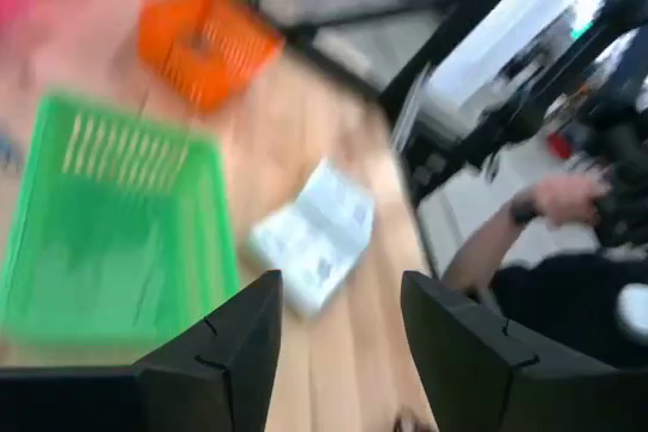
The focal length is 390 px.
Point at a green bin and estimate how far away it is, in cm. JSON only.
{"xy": [119, 270], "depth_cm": 24.8}
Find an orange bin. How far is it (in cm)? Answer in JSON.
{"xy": [207, 42], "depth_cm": 47.4}
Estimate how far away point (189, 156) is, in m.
0.292
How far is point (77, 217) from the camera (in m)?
0.252
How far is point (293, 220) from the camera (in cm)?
35.2
